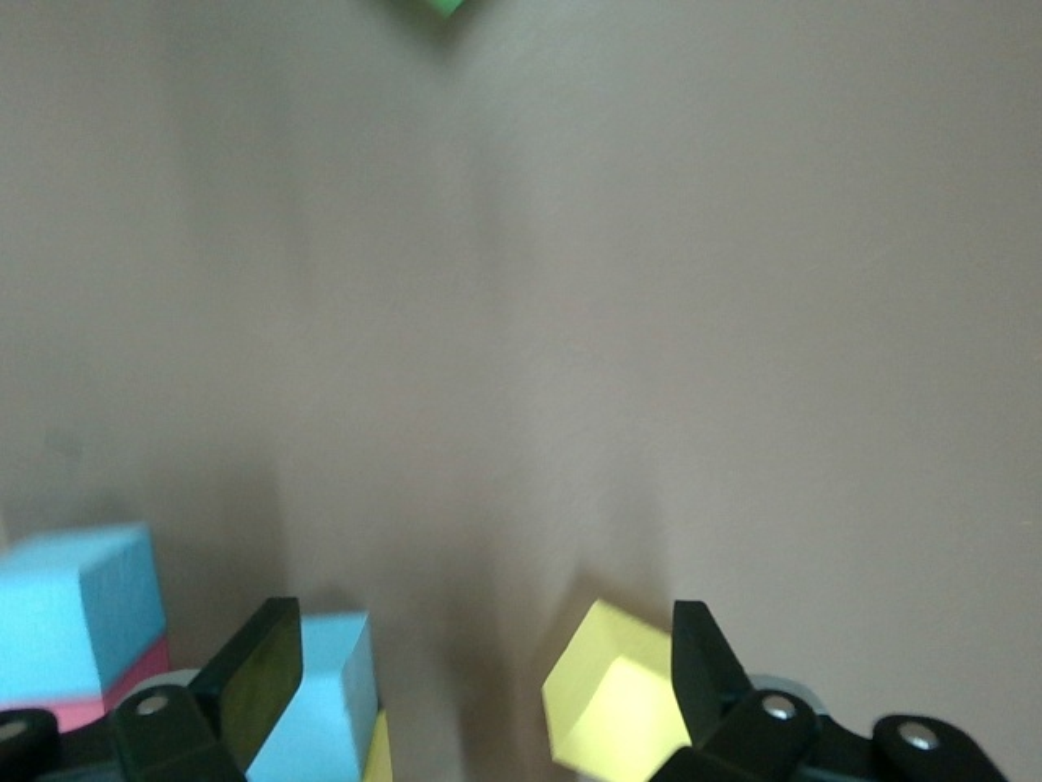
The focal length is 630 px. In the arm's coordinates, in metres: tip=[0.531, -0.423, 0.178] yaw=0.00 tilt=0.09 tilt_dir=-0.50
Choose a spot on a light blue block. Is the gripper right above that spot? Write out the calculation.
Light blue block: at (82, 603)
Going straight down, the gripper lands at: (481, 467)
Gap right in the picture ~ -0.185 m
Gap up in the picture ~ -0.044 m
Picture right, in the arm's axes = (cos(yaw), sin(yaw)) = (cos(0.00), sin(0.00)) = (1.000, 0.000)
Picture up, in the arm's axes = (-sin(yaw), cos(yaw)) = (0.000, 1.000)
Move = gap right * picture right + gap up * picture up = -0.185 * (1.000, 0.000) + (-0.044) * (0.000, 1.000) = (-0.185, -0.044) m
Target = tip + move = (0.531, -0.423) + (-0.185, -0.044) = (0.346, -0.467) m
Length of the move = sqrt((-0.185)**2 + (-0.044)**2) = 0.190 m
Lined up (within 0.02 m)? 0.190 >= 0.02, so no
